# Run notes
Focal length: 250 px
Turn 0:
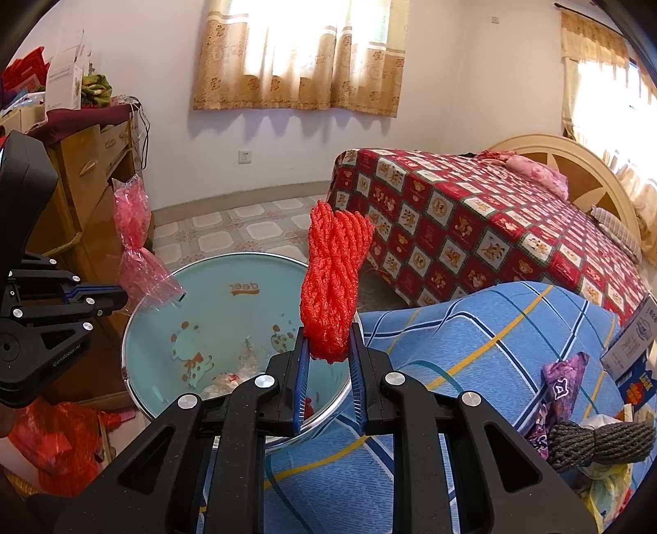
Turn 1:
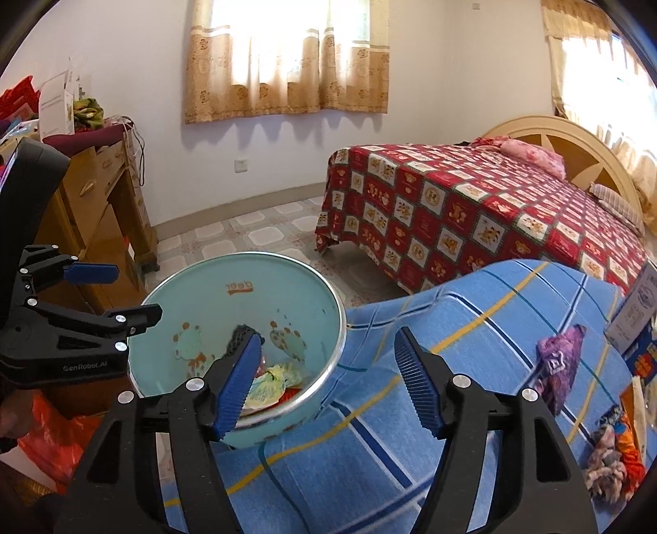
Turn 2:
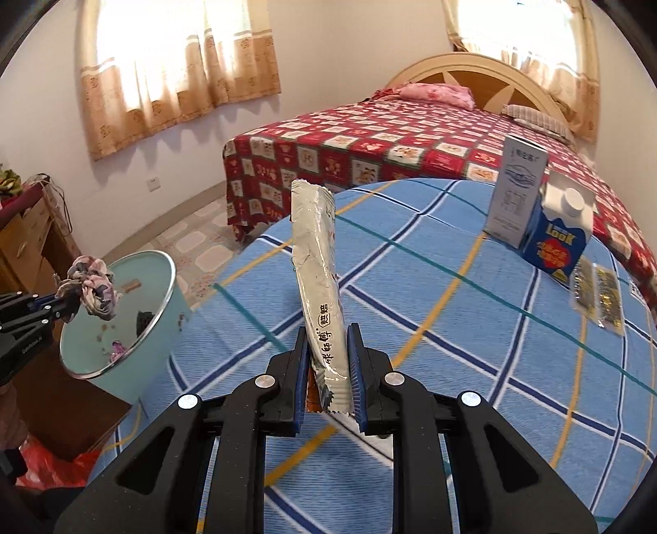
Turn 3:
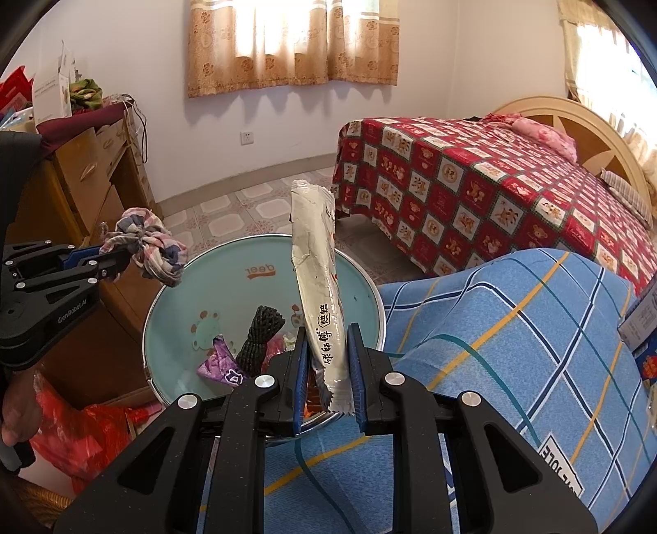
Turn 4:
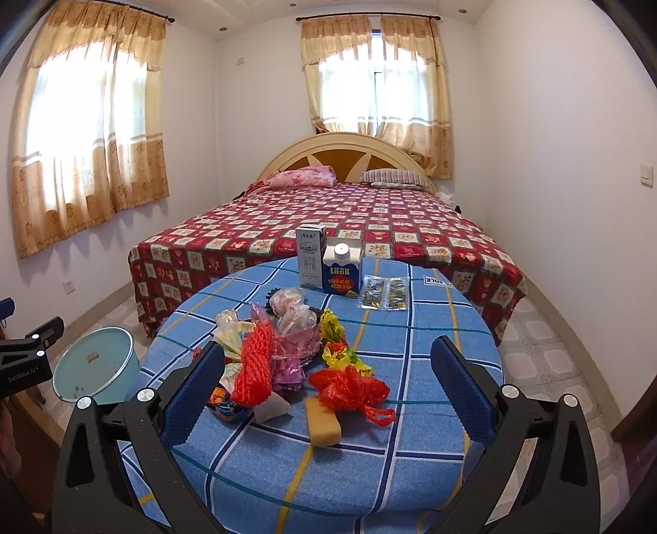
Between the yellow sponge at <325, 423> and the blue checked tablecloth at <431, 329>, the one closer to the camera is the yellow sponge.
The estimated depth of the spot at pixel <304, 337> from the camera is 32 centimeters.
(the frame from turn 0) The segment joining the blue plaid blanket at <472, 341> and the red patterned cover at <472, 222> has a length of 50 centimeters.
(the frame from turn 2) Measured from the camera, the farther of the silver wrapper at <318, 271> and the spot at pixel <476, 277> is the spot at pixel <476, 277>.
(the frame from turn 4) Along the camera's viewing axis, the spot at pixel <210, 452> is 19 centimeters out.
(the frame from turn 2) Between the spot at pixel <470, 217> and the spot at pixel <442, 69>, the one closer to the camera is the spot at pixel <470, 217>.
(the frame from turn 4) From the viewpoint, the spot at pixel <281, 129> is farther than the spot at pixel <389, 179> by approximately 36 centimeters.
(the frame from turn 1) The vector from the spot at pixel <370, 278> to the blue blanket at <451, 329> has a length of 100 centimeters.
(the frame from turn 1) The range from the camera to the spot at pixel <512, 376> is 16 centimeters.
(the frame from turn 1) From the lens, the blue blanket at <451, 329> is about 20 centimeters away.
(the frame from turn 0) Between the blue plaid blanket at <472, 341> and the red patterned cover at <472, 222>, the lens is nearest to the blue plaid blanket.
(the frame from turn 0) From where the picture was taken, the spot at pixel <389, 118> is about 186 centimeters away.
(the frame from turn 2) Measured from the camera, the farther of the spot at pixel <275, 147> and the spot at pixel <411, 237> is the spot at pixel <275, 147>.
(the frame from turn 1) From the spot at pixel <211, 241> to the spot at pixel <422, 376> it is 154 centimeters.
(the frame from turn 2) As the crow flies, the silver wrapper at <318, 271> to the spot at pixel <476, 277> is 17 centimeters.
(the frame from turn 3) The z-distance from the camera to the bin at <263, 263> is 30 centimeters.
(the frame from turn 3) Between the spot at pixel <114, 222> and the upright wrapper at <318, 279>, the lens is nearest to the upright wrapper at <318, 279>.
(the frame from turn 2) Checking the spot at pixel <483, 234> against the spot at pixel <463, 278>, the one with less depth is the spot at pixel <463, 278>.
